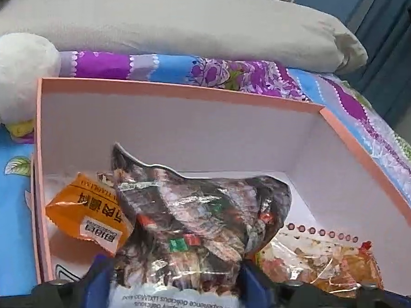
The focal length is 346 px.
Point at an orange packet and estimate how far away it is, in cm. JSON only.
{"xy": [88, 215], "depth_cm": 27.3}
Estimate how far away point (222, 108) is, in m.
0.34
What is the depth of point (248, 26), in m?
0.67
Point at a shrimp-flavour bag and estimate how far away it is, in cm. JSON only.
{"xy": [193, 238], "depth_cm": 14.3}
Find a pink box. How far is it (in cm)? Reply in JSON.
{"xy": [179, 90], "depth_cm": 30.6}
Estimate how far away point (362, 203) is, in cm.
34.6
